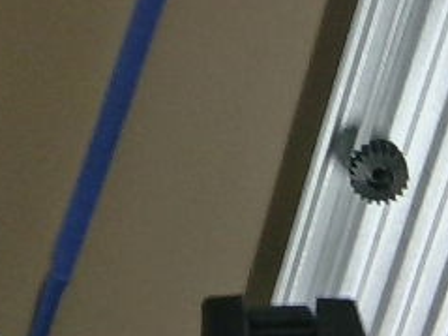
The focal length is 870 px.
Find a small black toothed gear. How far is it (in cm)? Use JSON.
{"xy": [375, 166], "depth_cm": 31.5}
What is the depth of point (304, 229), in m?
0.327
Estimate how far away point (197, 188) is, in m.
0.330
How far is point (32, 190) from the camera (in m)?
0.333
